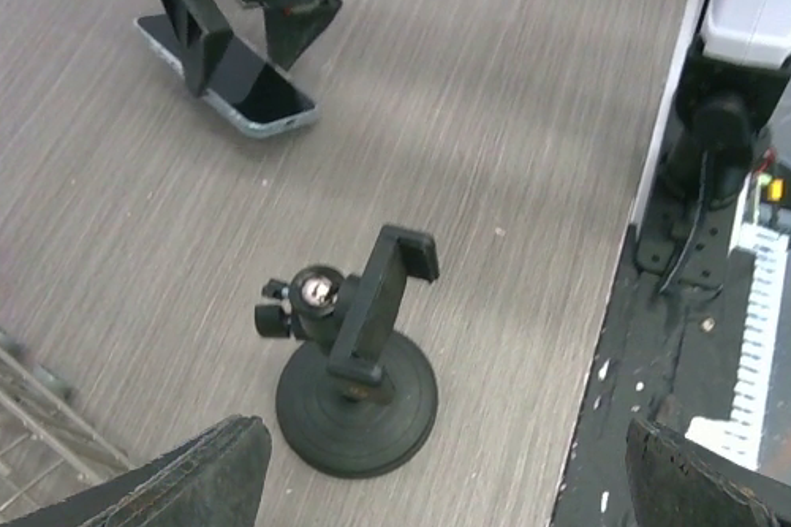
gripper tip distance to the phone stand at <333, 405>	28 cm
